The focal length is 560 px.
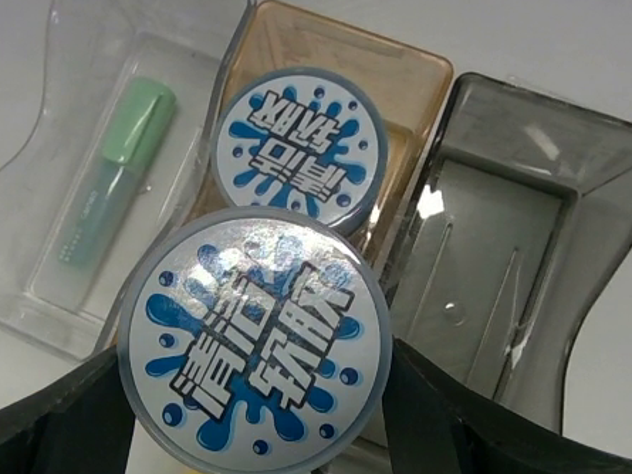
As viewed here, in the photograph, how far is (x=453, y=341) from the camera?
261mm

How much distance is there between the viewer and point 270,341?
124 millimetres

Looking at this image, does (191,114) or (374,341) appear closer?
(374,341)

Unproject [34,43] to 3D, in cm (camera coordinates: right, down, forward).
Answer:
(-15.0, -10.3, 29.6)

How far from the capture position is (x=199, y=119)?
0.283m

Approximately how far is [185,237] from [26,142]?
7.94 inches

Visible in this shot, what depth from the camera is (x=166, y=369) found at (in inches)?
4.80

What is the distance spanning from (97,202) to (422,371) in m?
0.200

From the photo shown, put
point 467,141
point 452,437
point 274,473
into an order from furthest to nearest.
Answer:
point 467,141 → point 274,473 → point 452,437

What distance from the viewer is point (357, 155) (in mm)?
202

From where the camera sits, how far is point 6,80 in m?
0.293

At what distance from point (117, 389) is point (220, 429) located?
25 mm

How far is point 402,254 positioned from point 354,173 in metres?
0.078

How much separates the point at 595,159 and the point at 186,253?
0.172 metres

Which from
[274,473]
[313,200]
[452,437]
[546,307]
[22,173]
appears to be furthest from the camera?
[22,173]

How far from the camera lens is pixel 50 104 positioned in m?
0.289

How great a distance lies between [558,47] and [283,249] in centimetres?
22.4

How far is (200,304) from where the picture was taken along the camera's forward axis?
0.126 metres

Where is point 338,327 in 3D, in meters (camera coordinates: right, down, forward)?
(0.005, 0.020, 0.125)

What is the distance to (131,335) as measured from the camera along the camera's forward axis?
0.407ft

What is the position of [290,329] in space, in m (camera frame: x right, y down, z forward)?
(-0.006, 0.021, 0.125)

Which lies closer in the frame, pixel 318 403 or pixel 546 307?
pixel 318 403

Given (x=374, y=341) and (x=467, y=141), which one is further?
(x=467, y=141)
